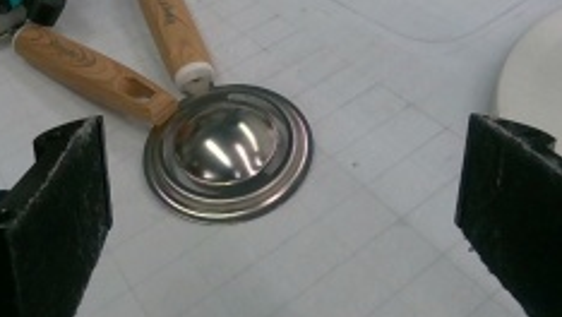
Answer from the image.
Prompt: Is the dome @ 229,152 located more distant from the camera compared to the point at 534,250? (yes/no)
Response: Yes

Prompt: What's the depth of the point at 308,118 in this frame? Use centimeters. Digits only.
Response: 23.9

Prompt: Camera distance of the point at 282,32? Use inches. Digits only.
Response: 11.1

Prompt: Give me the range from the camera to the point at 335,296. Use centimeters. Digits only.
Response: 18.3

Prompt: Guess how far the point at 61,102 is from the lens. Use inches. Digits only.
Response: 10.2

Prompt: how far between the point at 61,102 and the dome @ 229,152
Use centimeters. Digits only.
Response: 10.3

